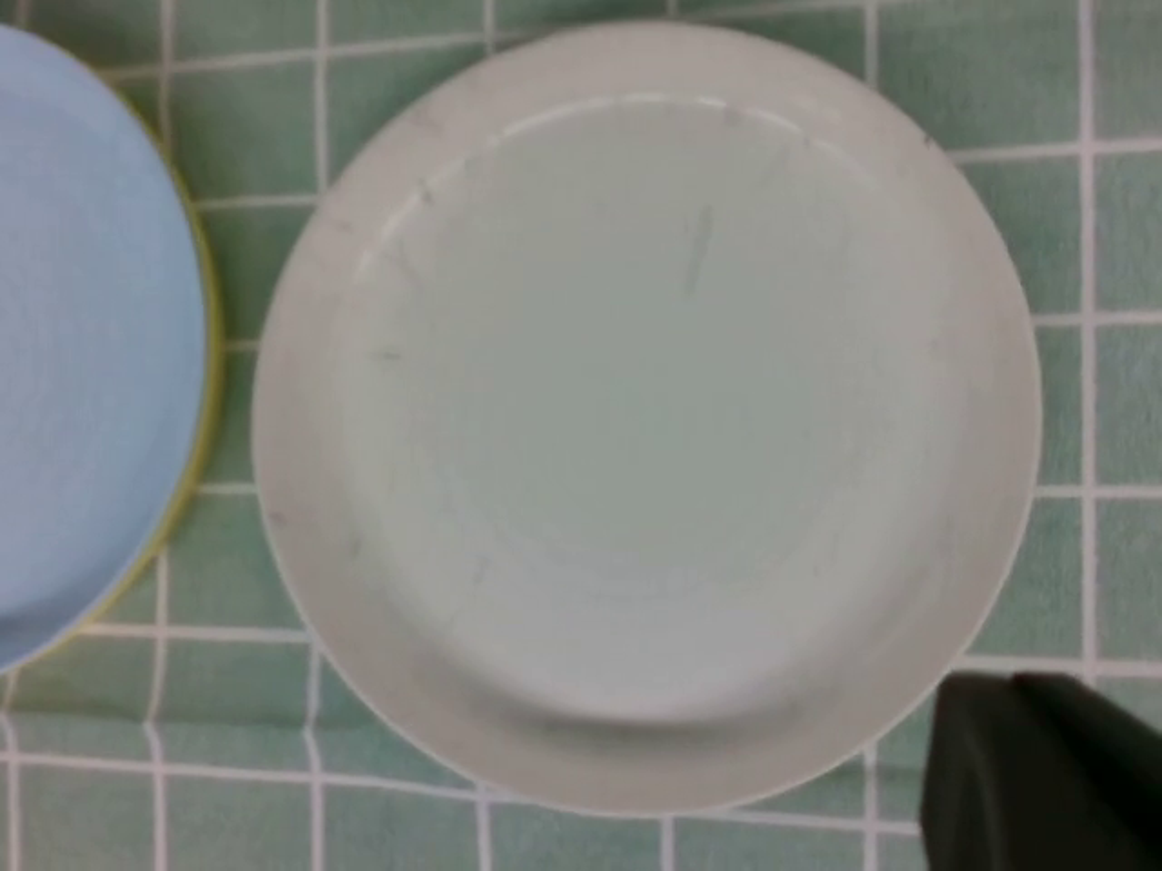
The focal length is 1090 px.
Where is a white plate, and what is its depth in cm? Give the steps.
Location: (645, 409)
Endpoints: (255, 420), (1041, 420)
Size in the image = 1041 − 255 = 786 px
Real size ≈ 20.0 cm
Depth = focal length × real size / size in the image = 1090 × 20.0 / 786 = 27.7 cm
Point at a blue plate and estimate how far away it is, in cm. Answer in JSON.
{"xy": [82, 347], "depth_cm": 32.6}
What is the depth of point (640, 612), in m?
0.290
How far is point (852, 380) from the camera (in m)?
0.277
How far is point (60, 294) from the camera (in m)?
0.327
